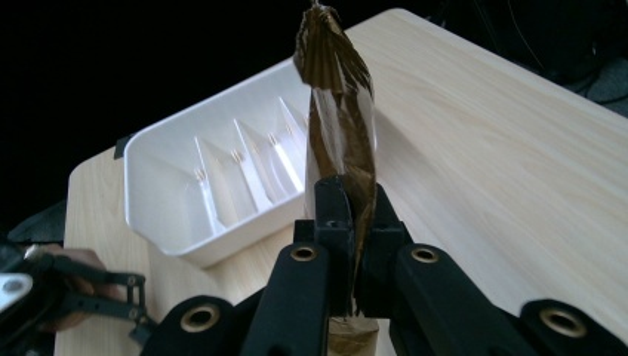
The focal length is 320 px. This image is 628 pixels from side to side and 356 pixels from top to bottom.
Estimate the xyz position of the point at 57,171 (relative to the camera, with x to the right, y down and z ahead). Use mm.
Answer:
(-862, -22, 1073)

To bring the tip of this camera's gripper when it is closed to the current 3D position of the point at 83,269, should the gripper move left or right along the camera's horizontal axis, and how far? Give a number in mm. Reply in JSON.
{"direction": "left", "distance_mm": 169}

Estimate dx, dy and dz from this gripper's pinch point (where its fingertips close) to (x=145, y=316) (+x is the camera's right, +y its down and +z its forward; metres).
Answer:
(-0.131, 0.094, 0.120)

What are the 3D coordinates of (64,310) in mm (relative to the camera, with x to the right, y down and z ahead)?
(-169, 90, 216)

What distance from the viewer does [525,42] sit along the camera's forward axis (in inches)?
45.62

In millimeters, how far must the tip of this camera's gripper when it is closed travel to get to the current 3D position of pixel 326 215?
31

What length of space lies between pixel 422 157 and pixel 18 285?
348mm

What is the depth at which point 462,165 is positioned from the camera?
1.080 ft

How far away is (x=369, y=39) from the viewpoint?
1.691 ft

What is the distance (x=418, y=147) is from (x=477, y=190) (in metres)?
0.079

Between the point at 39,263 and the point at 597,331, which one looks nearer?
the point at 597,331

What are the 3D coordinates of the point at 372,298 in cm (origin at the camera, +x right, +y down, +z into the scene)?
(1.5, 3.0, 8.0)

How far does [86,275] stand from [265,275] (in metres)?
0.144

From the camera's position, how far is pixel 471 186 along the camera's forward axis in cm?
31.3

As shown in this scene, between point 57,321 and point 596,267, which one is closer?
point 57,321

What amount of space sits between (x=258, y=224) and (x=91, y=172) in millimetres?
338

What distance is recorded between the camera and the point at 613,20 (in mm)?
976

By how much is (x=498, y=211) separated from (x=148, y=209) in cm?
32.6

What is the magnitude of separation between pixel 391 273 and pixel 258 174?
315 millimetres

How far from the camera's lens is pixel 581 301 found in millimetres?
234

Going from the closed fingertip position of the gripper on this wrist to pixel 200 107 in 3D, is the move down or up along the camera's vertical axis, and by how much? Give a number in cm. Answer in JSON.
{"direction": "up", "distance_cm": 8.2}

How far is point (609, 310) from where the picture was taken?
227mm

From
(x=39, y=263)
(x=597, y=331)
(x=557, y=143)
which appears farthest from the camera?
(x=557, y=143)

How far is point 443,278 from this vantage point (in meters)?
0.062

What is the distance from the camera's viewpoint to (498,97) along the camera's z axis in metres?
0.374

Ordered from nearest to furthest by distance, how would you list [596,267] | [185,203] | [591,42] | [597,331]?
[597,331]
[596,267]
[185,203]
[591,42]
